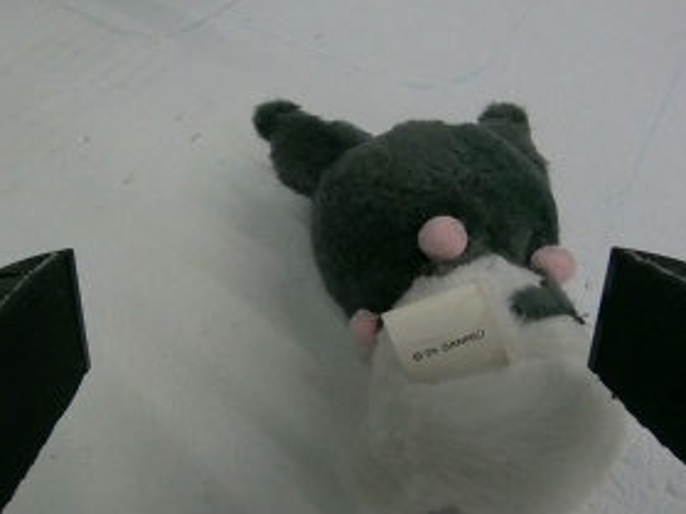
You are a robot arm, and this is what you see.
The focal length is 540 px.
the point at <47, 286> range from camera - 0.075 m
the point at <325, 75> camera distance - 0.236 m
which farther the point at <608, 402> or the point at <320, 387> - the point at <320, 387>
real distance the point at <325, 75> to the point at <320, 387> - 0.145 m
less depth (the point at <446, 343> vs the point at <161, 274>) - the point at <446, 343>
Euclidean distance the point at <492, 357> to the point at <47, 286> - 0.073 m
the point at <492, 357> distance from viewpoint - 0.096 m
